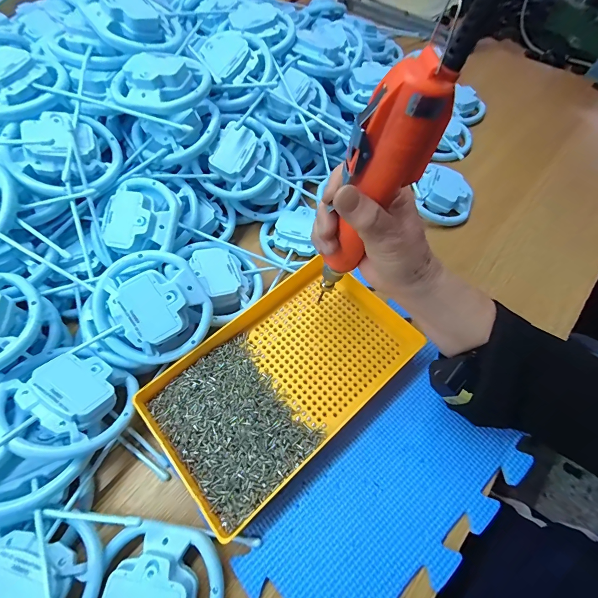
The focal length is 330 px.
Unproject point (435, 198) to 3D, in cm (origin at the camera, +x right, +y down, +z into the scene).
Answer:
(18.5, -13.6, 44.7)

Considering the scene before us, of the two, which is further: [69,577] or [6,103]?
[6,103]

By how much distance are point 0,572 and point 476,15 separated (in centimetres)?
43.2

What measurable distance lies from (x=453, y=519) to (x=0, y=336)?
1.337ft

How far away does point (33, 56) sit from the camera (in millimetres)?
355

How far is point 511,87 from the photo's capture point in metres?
0.735

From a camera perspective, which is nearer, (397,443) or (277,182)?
(397,443)

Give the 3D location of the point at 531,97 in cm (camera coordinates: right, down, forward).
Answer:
(50.3, -43.7, 71.8)

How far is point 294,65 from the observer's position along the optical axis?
43.8 cm

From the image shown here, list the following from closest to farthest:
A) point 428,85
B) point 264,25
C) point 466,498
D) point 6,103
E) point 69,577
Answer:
point 428,85 → point 69,577 → point 466,498 → point 6,103 → point 264,25

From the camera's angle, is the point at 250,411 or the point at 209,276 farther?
the point at 209,276

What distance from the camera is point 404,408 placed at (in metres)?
0.324

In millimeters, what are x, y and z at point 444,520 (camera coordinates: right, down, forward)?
(123, 188, 281)

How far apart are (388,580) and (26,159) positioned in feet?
1.630

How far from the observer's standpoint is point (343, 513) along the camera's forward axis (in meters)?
0.285

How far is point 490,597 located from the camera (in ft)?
1.225

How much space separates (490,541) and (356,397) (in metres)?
0.265

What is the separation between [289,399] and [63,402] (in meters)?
0.189

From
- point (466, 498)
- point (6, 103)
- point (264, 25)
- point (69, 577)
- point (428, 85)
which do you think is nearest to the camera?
point (428, 85)

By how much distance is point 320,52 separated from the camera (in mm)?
445

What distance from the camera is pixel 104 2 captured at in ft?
1.150

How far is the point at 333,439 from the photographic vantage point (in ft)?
1.012

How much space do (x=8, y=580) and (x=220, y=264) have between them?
288mm
